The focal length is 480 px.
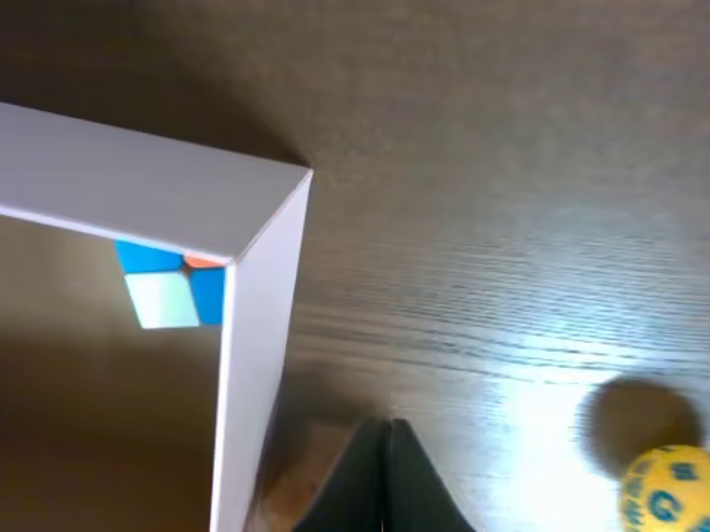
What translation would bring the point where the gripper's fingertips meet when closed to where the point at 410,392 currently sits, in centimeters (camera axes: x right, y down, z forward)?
(2.4, 3.4, 16.5)

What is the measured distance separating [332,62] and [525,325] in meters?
0.15

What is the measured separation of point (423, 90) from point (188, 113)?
101mm

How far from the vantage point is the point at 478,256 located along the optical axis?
0.22m

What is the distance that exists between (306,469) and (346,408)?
38mm

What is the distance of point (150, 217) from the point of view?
136 millimetres

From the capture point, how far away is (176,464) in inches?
11.15

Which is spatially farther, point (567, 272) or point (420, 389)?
point (420, 389)

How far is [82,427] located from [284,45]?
9.69 inches

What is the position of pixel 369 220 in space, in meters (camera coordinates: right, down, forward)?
(0.007, -0.021, 0.222)

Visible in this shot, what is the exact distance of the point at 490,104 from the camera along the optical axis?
7.71 inches

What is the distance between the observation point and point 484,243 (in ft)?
0.72

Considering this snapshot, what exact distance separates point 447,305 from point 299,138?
0.11 metres

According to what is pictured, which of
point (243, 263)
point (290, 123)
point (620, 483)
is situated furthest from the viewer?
point (620, 483)

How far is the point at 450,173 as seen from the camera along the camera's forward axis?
209mm

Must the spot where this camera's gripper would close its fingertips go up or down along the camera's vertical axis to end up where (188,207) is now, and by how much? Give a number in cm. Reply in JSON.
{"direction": "up", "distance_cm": 5.2}

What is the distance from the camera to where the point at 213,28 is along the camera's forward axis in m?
0.20

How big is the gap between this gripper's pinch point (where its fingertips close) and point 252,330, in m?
0.08

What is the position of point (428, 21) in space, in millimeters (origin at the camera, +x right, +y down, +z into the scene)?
(29, -96, 186)

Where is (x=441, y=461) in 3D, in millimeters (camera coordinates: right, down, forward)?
(51, 115, 278)

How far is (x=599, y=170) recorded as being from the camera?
0.20m

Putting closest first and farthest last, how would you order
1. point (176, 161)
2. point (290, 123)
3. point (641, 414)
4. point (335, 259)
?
point (176, 161)
point (290, 123)
point (335, 259)
point (641, 414)

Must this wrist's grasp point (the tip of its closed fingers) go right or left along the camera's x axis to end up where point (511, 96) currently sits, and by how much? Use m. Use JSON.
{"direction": "right", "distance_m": 0.059}

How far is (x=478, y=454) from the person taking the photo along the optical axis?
0.27 m

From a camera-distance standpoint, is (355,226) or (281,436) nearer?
(355,226)

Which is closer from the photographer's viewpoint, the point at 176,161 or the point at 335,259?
the point at 176,161

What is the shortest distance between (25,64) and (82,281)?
101mm
